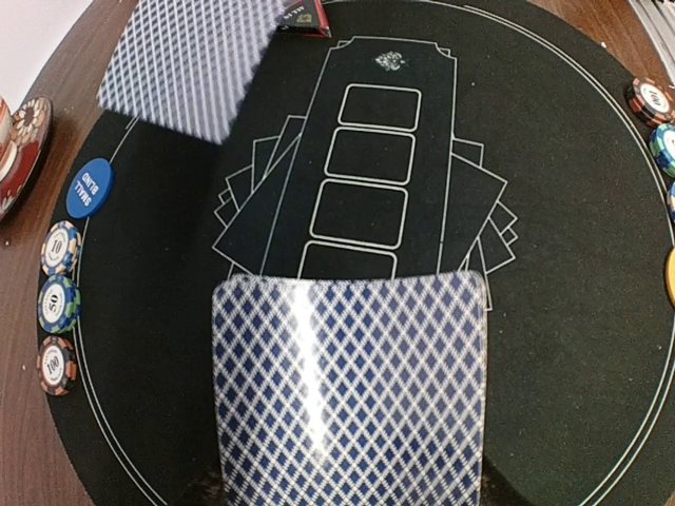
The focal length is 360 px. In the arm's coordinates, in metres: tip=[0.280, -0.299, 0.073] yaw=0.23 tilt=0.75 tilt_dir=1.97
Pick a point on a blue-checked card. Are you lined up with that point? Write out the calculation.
Blue-checked card: at (350, 382)
Where the gripper would land if lowered straight down: (350, 447)
Offset right in the image ≈ 0.005 m
Offset up in the image ≈ 0.020 m
Image right, in the arm's axes = (cos(yaw), sin(yaw)) = (cos(0.23), sin(0.23)) = (0.974, 0.228)
Image up, in the arm's axes = (-sin(yaw), cos(yaw)) = (-0.228, 0.974)
Move = offset right × image right + offset up × image up = 0.005 × (0.974, 0.228) + 0.020 × (-0.228, 0.974) = (0.000, 0.021) m
Goal = tip + move = (0.280, -0.299) + (0.000, 0.021) = (0.280, -0.278) m
Distance to move = √(0.000² + 0.021²) = 0.021 m
Lined up (within 0.02 m)? 0.021 ≥ 0.02, so no
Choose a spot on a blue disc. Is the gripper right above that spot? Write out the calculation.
Blue disc: at (92, 183)
Where the gripper would land if lowered straight down: (350, 447)
Offset right in the image ≈ -0.198 m
Offset up in the image ≈ 0.141 m
Image right, in the arm's axes = (cos(yaw), sin(yaw)) = (cos(0.23), sin(0.23)) = (0.974, 0.228)
Image up, in the arm's axes = (-sin(yaw), cos(yaw)) = (-0.228, 0.974)
Move = offset right × image right + offset up × image up = -0.198 × (0.974, 0.228) + 0.141 × (-0.228, 0.974) = (-0.225, 0.092) m
Goal = tip + move = (0.280, -0.299) + (-0.225, 0.092) = (0.055, -0.207) m
Distance to move = √((-0.225)² + 0.092²) = 0.243 m
Lined up (within 0.02 m)? 0.243 ≥ 0.02, so no
